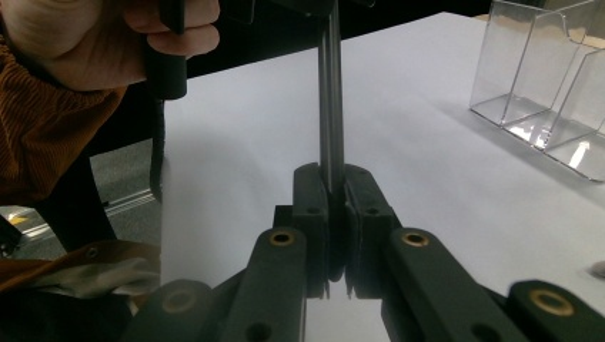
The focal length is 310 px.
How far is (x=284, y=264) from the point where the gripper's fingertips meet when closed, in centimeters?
5.3

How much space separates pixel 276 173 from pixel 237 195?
0.130ft

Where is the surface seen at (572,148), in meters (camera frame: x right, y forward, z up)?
(0.195, 0.222, 0.015)

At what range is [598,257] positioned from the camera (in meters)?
0.178

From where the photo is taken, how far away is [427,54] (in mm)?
417

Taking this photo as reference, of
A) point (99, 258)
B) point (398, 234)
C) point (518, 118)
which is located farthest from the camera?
point (99, 258)

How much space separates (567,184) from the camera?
220mm

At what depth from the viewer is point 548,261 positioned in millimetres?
180

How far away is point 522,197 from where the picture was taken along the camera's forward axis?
0.711 ft

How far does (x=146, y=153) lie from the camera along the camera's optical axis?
1.575m

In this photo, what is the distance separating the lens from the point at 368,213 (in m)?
0.079

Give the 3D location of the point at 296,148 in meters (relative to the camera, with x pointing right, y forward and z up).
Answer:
(-0.006, 0.300, 0.021)

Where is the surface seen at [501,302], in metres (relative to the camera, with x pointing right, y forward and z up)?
(0.038, 0.058, -0.025)

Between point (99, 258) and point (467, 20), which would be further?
point (467, 20)

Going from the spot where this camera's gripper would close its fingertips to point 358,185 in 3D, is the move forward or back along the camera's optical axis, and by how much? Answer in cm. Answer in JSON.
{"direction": "back", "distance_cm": 2.0}

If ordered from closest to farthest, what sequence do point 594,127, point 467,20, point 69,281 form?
point 594,127, point 69,281, point 467,20

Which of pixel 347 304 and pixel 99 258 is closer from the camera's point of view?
pixel 347 304

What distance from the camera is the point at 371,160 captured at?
271mm

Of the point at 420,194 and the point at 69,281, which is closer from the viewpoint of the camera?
the point at 420,194

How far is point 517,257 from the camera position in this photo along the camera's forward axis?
0.606 ft

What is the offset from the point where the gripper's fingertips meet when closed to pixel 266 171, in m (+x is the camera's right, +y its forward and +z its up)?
(-0.041, 0.168, 0.005)

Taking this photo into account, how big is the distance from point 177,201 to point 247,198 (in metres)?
0.063

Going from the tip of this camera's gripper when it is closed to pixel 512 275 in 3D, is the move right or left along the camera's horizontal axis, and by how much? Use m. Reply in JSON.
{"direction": "right", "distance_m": 0.112}

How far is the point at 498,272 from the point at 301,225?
160 millimetres

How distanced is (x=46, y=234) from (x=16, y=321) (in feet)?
4.183

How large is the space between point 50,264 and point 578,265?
0.407 m

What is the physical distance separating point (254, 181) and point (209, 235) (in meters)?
0.063
